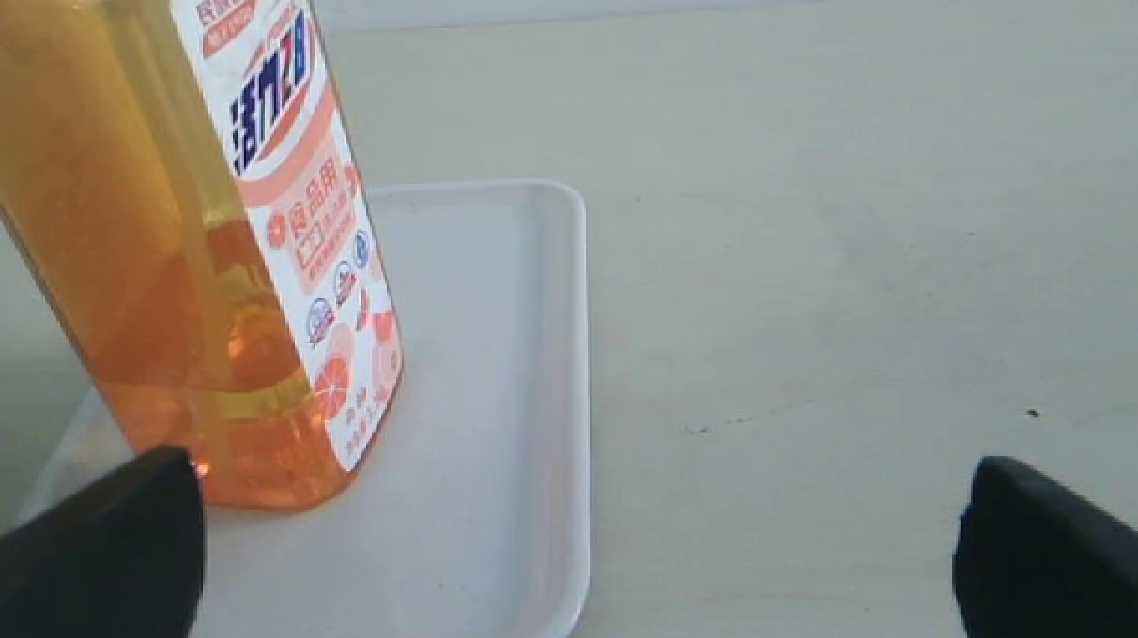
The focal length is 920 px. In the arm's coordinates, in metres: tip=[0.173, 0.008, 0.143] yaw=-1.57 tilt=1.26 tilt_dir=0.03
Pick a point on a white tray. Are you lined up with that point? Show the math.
White tray: at (491, 477)
Going straight down, the gripper lands: below the image
Offset right in the image ≈ -0.052 m
Offset up in the image ≈ 0.144 m
Image right, in the arm's axes = (cos(yaw), sin(yaw)) = (cos(-1.57), sin(-1.57)) = (0.001, -1.000)
Image up, in the arm's axes = (-sin(yaw), cos(yaw)) = (1.000, 0.001)
Move = offset right × image right + offset up × image up = -0.052 × (0.001, -1.000) + 0.144 × (1.000, 0.001) = (0.144, 0.052) m
New position = tip + move = (0.173, 0.008) + (0.144, 0.052) = (0.317, 0.060) m
Distance to move = √(0.144² + 0.052²) = 0.153 m
Lined up (within 0.02 m)? 0.153 ≥ 0.02, so no
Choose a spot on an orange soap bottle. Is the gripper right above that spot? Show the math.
Orange soap bottle: at (190, 214)
Going straight down, the gripper lands: below the image
Offset right in the image ≈ -0.115 m
Offset up in the image ≈ 0.136 m
Image right, in the arm's axes = (cos(yaw), sin(yaw)) = (cos(-1.57), sin(-1.57)) = (0.001, -1.000)
Image up, in the arm's axes = (-sin(yaw), cos(yaw)) = (1.000, 0.001)
Move = offset right × image right + offset up × image up = -0.115 × (0.001, -1.000) + 0.136 × (1.000, 0.001) = (0.136, 0.115) m
New position = tip + move = (0.173, 0.008) + (0.136, 0.115) = (0.309, 0.123) m
Distance to move = √(0.136² + 0.115²) = 0.178 m
Lined up (within 0.02 m)? 0.178 ≥ 0.02, so no
